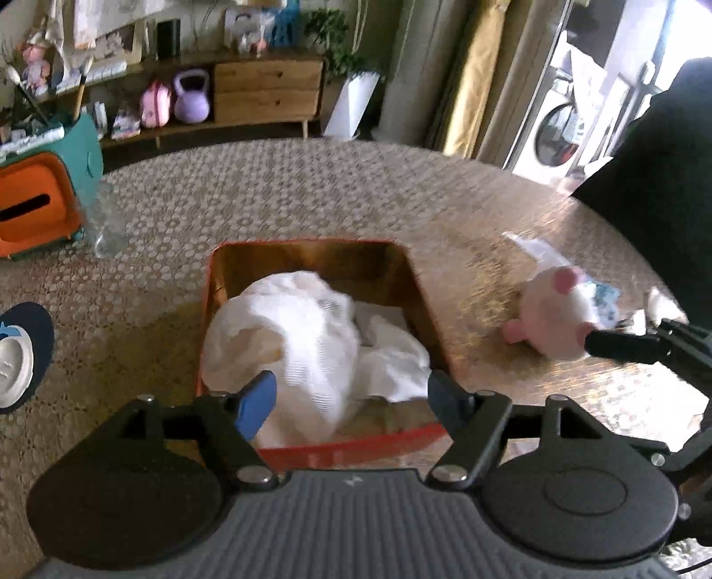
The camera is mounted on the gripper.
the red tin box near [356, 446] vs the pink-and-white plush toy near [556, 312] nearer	red tin box
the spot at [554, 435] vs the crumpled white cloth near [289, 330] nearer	spot at [554, 435]
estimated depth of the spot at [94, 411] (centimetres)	21.2
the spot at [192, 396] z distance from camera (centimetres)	24.7
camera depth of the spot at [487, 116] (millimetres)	1434
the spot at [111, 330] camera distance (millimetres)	266
